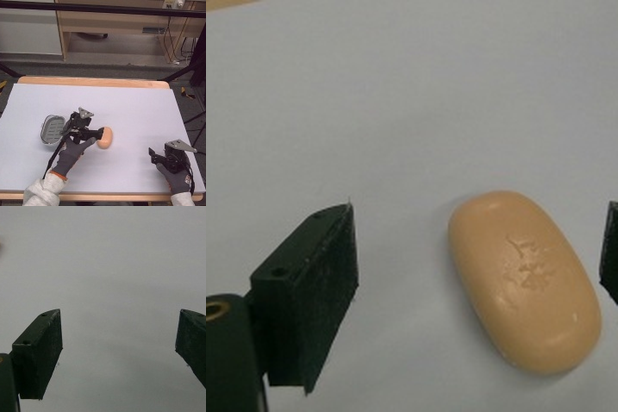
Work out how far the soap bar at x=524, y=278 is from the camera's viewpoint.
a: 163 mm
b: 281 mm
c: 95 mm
a
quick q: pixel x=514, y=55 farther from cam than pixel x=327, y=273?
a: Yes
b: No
a
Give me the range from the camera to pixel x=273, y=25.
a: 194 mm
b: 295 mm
b
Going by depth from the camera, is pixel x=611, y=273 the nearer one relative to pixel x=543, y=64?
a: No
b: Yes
b
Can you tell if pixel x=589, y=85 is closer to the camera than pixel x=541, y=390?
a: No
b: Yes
a
